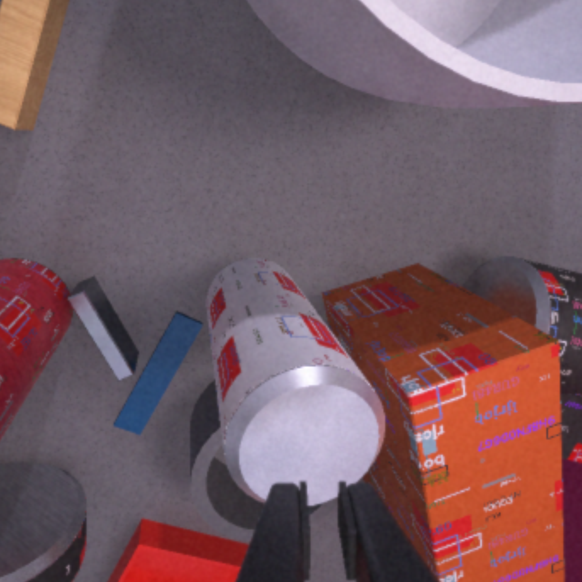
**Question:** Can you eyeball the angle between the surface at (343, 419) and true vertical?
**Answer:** 90 degrees

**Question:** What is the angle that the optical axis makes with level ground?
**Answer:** 67 degrees

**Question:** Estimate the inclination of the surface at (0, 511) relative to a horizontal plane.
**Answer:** 90 degrees

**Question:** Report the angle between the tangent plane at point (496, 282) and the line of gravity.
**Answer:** 0 degrees

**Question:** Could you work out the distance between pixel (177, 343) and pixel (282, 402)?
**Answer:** 14 centimetres

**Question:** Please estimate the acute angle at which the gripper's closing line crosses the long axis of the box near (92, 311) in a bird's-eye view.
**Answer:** 69 degrees

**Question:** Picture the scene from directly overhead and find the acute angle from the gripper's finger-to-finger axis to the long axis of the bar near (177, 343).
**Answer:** 59 degrees

